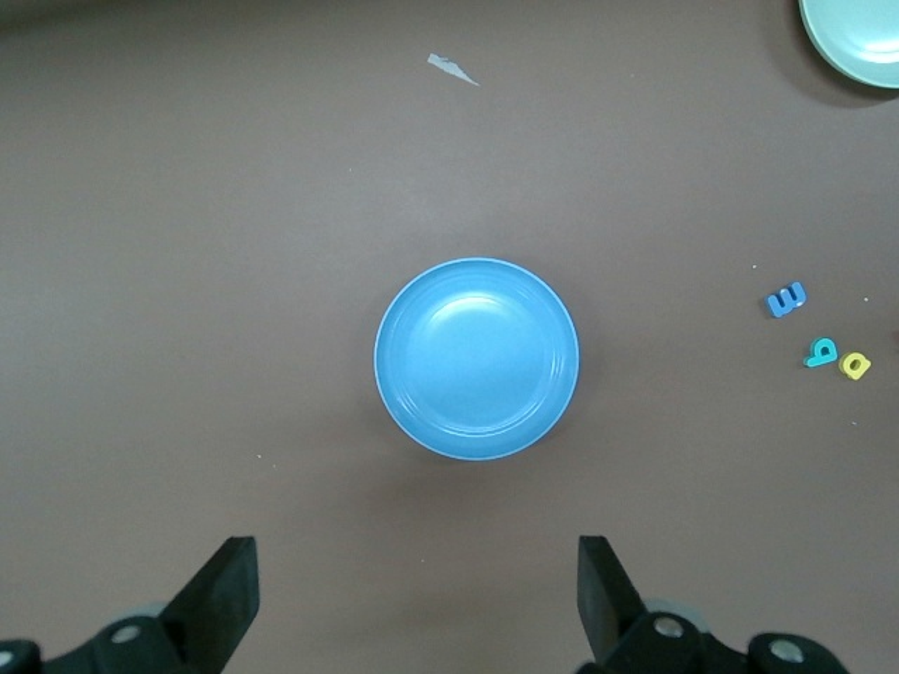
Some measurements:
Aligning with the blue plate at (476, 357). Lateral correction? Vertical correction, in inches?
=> right by 1.3 inches, up by 0.6 inches
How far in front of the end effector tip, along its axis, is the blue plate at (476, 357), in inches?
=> around 15.1 inches
